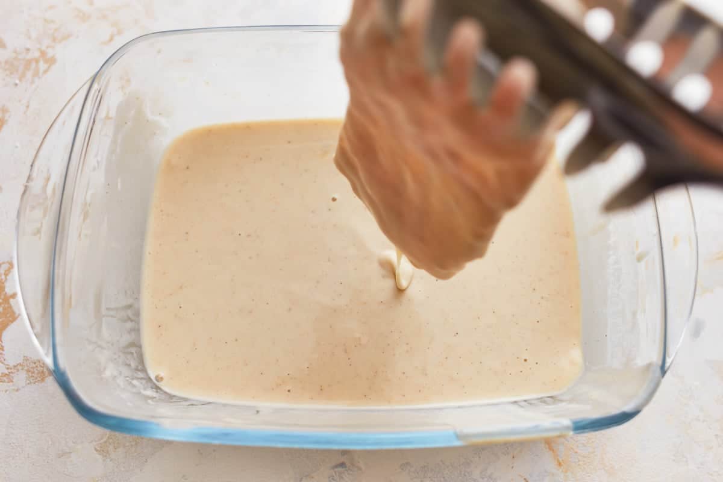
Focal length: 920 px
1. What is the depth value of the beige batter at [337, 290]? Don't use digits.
Eighteen inches.
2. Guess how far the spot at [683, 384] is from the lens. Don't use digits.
Eighteen inches.
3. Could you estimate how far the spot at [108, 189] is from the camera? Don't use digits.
Eighteen inches.
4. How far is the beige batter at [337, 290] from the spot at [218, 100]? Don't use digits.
Five inches.
